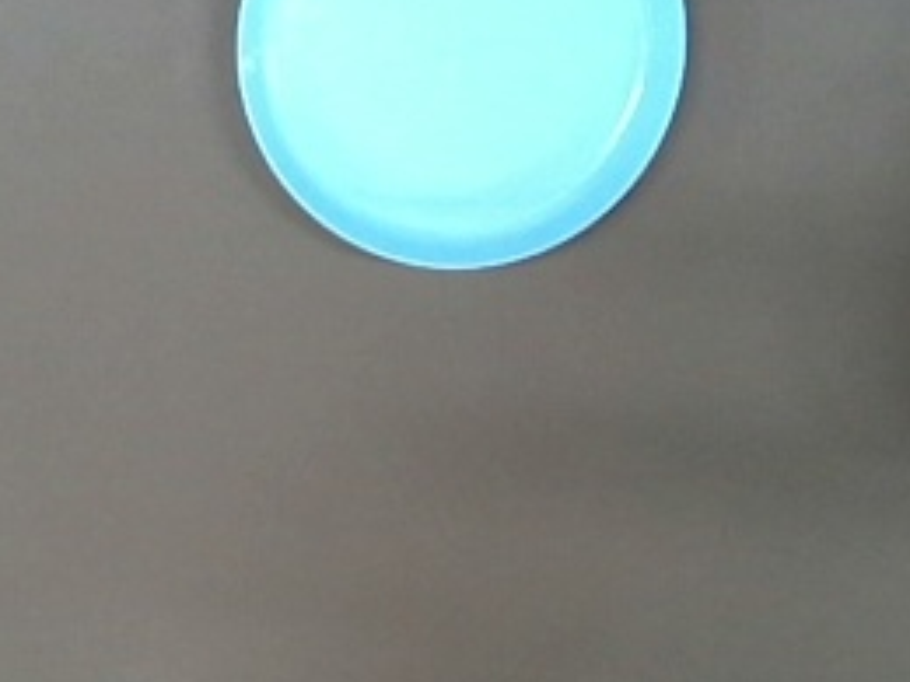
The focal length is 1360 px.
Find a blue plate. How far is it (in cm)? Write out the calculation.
Pixel: (463, 5)
Opposite edges: (239, 43), (684, 43)
Size in pixels = 684 − 239 = 445 px
Real size ≈ 18.5 cm
Distance from the camera = focal length × real size ÷ size in pixels = 1360 × 18.5 ÷ 445 = 56.5 cm
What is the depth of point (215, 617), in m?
0.648
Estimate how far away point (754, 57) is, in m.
0.575
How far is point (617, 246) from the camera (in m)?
0.597
